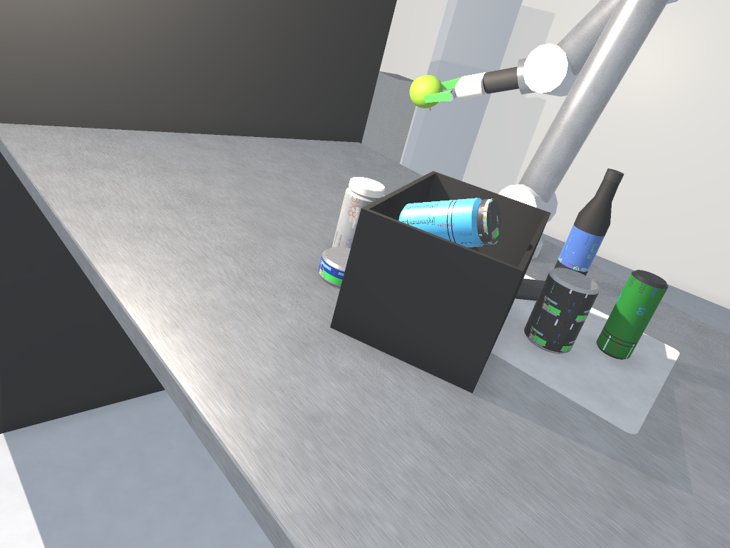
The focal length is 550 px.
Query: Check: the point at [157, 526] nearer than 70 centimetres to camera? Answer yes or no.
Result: no
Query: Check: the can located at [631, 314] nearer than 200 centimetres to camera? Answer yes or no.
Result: yes
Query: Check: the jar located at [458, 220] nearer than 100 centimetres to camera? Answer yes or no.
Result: yes
